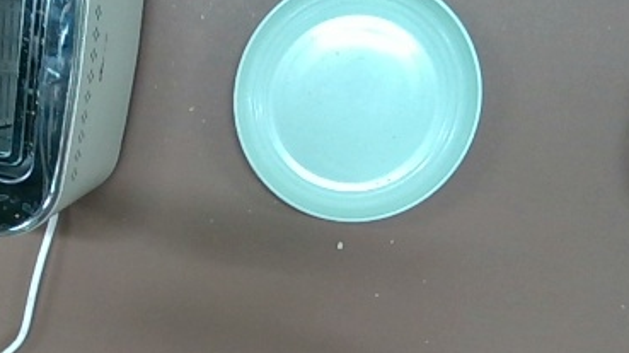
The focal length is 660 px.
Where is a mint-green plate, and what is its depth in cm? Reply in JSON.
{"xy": [360, 86], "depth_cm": 54.8}
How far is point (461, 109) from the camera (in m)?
0.537
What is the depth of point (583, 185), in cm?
56.1
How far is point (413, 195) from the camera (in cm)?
55.6
